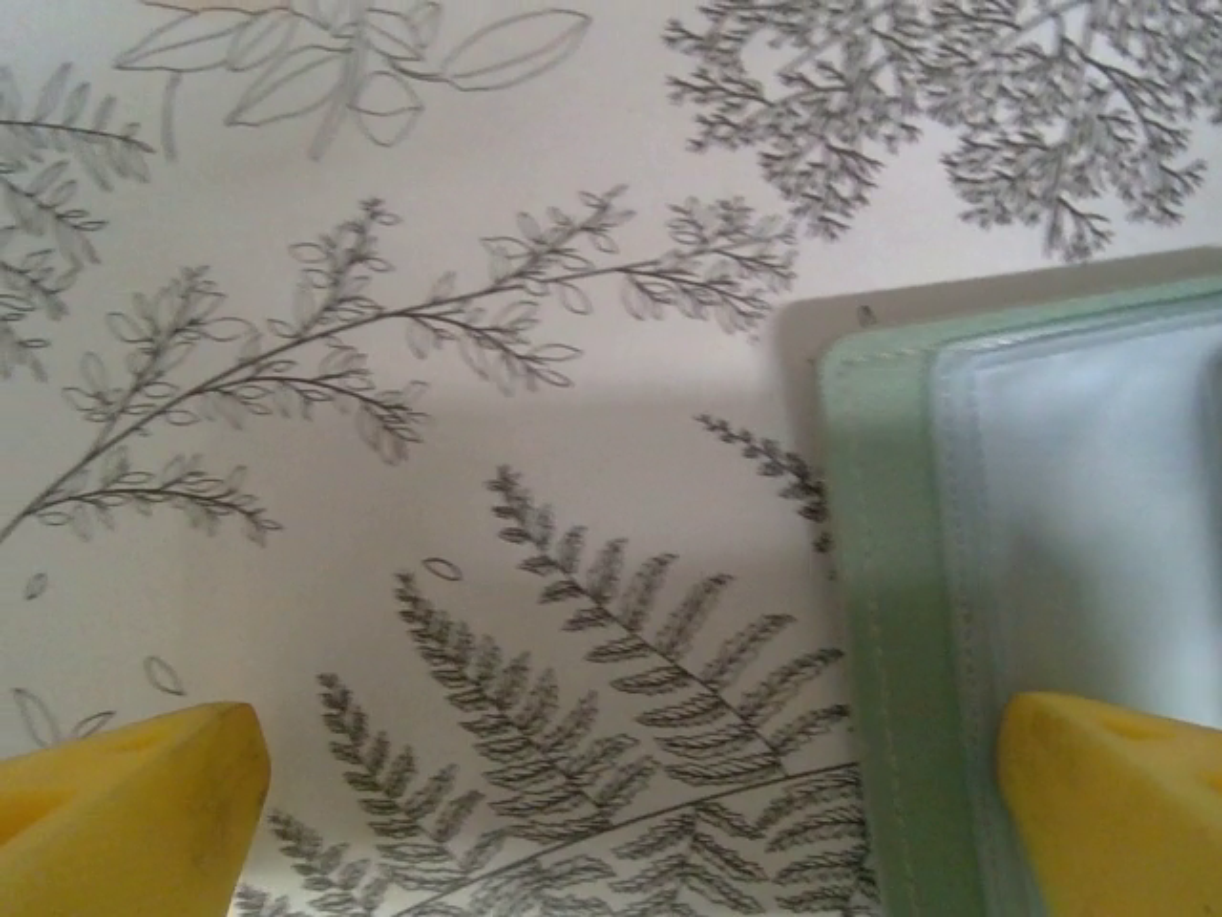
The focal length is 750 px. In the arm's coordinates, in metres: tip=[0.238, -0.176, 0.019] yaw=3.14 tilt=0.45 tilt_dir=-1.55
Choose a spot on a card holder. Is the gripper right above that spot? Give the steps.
Card holder: pixel (883, 574)
Going straight down, the gripper lands at: (632, 712)
Gap right in the picture ~ 0.034 m
Gap up in the picture ~ 0.019 m
Picture right, in the arm's axes = (cos(yaw), sin(yaw)) = (cos(3.14), sin(3.14)) = (-1.000, 0.002)
Picture up, in the arm's axes = (-sin(yaw), cos(yaw)) = (-0.002, -1.000)
Move = gap right * picture right + gap up * picture up = 0.034 * (-1.000, 0.002) + 0.019 * (-0.002, -1.000) = (-0.034, -0.019) m
New position = tip + move = (0.238, -0.176) + (-0.034, -0.019) = (0.204, -0.195) m
Distance to move = sqrt((-0.034)**2 + (-0.019)**2) = 0.039 m
Lined up (within 0.02 m)? 0.039 >= 0.02, so no
